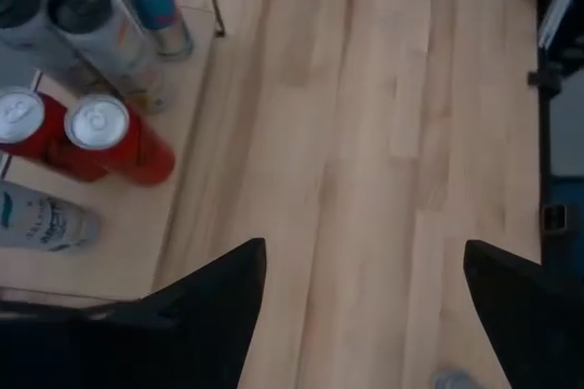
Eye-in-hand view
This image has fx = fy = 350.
Which direction along each gripper axis, and how far, to get the fingertips on the red can at (x=30, y=136) (cm)? Answer in JSON. Positive means right and down and forward. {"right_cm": -29.1, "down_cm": -0.1, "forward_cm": 21.4}
